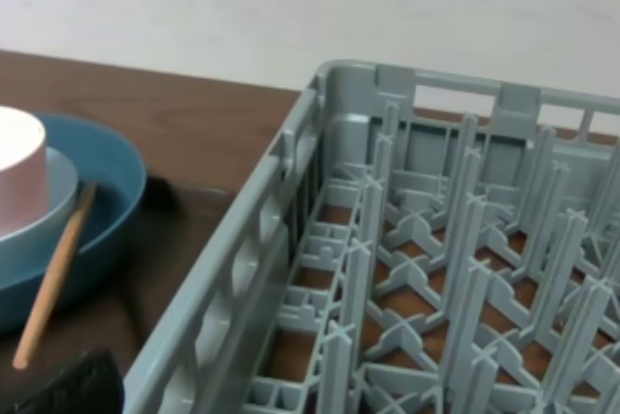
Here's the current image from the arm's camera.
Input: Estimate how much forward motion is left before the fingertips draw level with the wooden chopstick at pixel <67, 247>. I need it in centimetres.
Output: 16.4 centimetres.
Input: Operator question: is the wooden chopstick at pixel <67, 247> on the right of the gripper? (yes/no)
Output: No.
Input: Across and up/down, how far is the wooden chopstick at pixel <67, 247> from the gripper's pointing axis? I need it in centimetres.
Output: Left: 15.8 centimetres / down: 7.1 centimetres.
